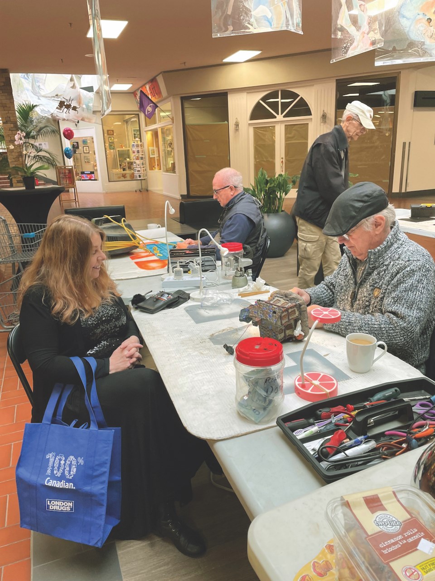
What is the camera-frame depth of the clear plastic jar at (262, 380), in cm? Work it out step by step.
Edges: (259, 337), (259, 424)
True span parallel to the image plane: about 23.0 cm
Span in the image = 424 - 337 = 87 px
Focal length: about 420 px
Depth = focal length * true span / span in the image = 420 * 23.0 / 87 = 111.0 cm
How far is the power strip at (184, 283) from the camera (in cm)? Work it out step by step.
Edges: (161, 284), (206, 280)
True span parallel to the image plane: about 24.3 cm
Span in the image = sqrt((206 - 161)^2 + (284 - 280)^2) = 45 px
Depth = focal length * true span / span in the image = 420 * 24.3 / 45 = 226.8 cm
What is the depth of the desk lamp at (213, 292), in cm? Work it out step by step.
Edges: (214, 236), (205, 305)
True span parallel to the image plane: about 34.9 cm
Span in the image = sqrt((214 - 205)^2 + (305 - 236)^2) = 70 px
Depth = focal length * true span / span in the image = 420 * 34.9 / 70 = 209.4 cm
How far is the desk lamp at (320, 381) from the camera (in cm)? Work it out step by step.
Edges: (319, 306), (315, 401)
True span parallel to the image plane: about 27.6 cm
Span in the image = sqrt((319 - 315)^2 + (401 - 306)^2) = 95 px
Depth = focal length * true span / span in the image = 420 * 27.6 / 95 = 122.0 cm
